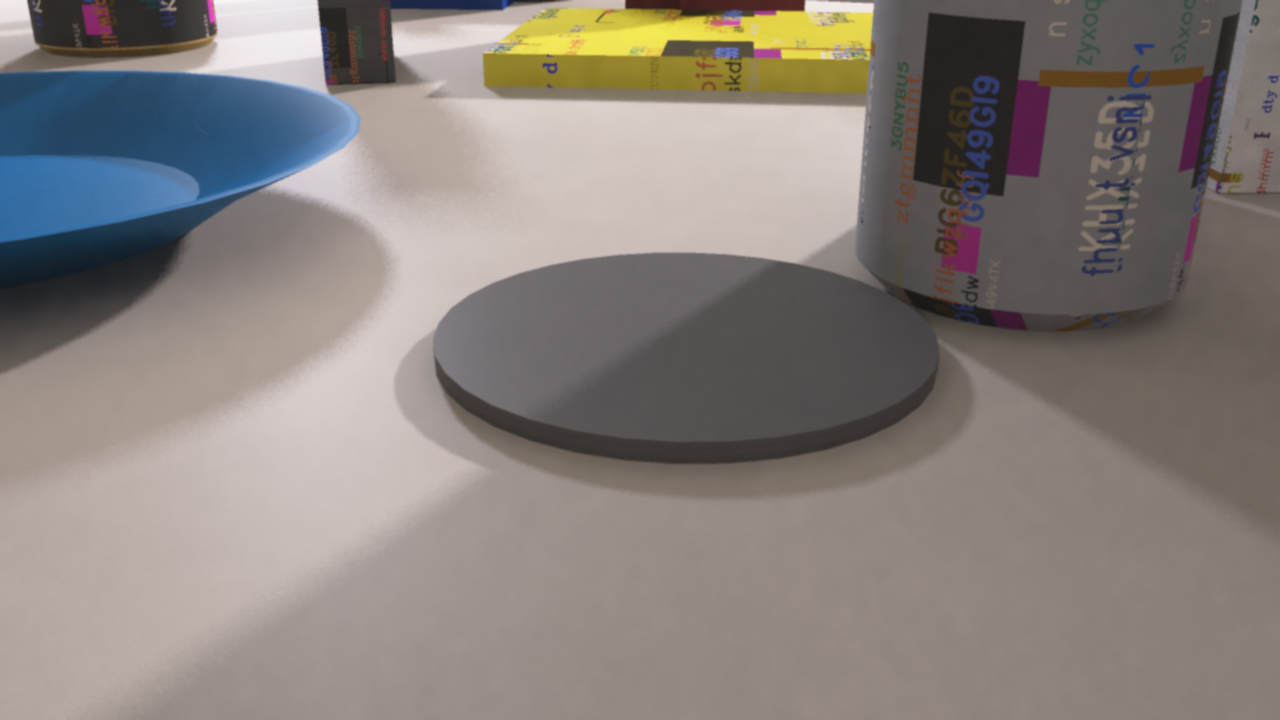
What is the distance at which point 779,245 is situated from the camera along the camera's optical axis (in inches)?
11.78

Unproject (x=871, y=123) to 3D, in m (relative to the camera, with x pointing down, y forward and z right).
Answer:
(-0.051, 0.256, 0.049)

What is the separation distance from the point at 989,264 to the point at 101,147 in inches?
10.83

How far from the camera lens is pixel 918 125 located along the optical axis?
0.239 m

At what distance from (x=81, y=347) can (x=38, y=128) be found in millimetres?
177

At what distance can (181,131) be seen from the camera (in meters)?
0.372

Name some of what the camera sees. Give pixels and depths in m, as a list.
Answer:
- coaster [686,357]: 0.222 m

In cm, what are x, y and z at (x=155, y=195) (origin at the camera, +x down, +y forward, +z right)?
(-4.5, 32.5, -13.2)

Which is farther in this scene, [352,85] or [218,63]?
[218,63]

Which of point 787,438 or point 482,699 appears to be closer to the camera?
point 482,699

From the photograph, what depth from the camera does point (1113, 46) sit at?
0.218 meters

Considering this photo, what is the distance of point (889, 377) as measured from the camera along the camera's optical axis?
0.703 feet

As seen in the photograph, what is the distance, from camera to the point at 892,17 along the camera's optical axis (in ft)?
0.790

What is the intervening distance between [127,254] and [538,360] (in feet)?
0.403

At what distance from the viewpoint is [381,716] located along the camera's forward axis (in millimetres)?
136

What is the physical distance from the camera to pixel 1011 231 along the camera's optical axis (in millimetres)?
234

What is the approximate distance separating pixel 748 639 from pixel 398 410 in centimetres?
8.7

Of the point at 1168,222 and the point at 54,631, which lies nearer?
the point at 54,631
